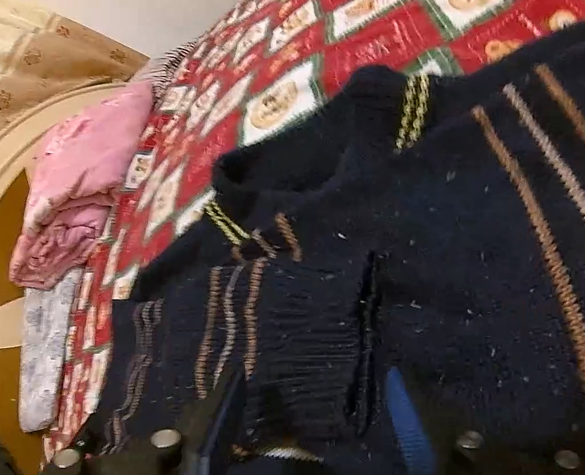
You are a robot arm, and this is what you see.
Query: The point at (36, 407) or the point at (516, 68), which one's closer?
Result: The point at (516, 68)
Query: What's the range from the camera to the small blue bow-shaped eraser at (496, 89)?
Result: No small blue bow-shaped eraser visible
